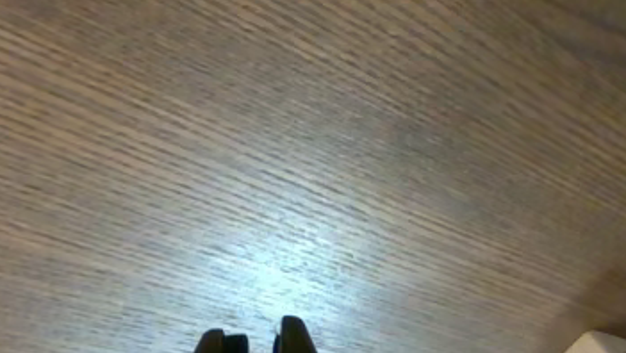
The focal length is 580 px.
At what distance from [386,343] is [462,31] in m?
0.103

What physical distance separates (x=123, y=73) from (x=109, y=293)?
6.2cm

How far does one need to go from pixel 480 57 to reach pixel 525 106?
0.021 meters

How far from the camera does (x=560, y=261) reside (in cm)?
19.2

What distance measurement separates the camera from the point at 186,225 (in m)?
0.143

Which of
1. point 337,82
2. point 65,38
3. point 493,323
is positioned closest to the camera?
point 65,38

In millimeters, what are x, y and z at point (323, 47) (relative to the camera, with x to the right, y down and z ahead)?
(2, -28, 127)

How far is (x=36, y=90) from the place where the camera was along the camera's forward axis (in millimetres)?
113

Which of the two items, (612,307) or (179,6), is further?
(612,307)

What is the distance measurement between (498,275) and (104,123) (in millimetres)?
128

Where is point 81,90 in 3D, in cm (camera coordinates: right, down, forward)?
(-4.9, -1.8, 11.6)

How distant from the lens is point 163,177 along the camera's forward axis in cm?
13.3

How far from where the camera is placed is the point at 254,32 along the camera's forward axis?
12.0cm

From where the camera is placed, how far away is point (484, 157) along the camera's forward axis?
159mm

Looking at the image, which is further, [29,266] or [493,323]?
[493,323]

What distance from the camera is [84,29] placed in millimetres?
109

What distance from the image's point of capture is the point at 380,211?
159mm

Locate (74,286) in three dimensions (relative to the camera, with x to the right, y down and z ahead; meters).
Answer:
(-0.062, 0.028, 0.143)

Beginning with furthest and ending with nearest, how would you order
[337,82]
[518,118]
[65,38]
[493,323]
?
1. [493,323]
2. [518,118]
3. [337,82]
4. [65,38]

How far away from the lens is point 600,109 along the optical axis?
161 mm

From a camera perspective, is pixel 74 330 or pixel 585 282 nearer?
pixel 74 330

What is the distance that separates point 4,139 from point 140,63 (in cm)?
3.4

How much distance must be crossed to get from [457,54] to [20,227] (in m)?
0.110
